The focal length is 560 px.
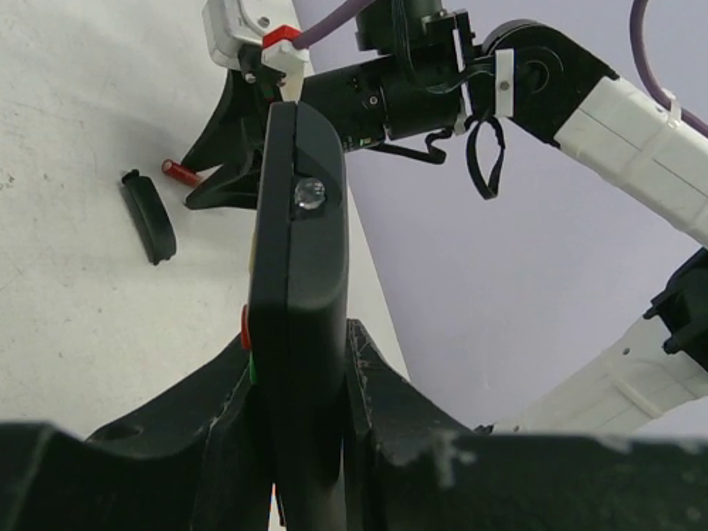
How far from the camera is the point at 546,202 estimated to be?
817 millimetres

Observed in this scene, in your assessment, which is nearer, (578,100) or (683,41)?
(578,100)

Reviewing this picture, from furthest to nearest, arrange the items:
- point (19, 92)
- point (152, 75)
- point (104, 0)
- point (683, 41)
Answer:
point (683, 41) > point (152, 75) > point (104, 0) > point (19, 92)

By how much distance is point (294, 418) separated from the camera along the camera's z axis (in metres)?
0.09

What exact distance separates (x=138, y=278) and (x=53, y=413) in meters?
0.11

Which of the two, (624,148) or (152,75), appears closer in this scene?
(624,148)

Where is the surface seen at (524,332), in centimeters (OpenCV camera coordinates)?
(24.7, 9.8, 82.3)

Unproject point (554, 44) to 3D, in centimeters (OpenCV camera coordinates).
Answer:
(11.8, -13.0, 33.1)

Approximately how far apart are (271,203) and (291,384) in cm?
3.0

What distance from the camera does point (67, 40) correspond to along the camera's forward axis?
0.35 m

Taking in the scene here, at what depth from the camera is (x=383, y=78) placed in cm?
35.9

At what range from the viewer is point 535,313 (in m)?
0.82

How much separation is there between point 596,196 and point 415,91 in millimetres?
530

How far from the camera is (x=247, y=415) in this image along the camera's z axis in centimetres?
8.0

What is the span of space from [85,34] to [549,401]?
468 millimetres

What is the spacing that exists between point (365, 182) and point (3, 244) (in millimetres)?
687

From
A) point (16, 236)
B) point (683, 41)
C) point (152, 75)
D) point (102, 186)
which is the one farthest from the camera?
point (683, 41)

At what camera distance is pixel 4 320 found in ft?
0.82

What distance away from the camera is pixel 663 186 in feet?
1.21

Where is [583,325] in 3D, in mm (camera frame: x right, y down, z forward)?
(323, 85, 797)

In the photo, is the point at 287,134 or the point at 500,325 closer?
the point at 287,134

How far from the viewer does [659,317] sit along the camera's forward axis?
0.45 metres

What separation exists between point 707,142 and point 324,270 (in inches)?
14.30
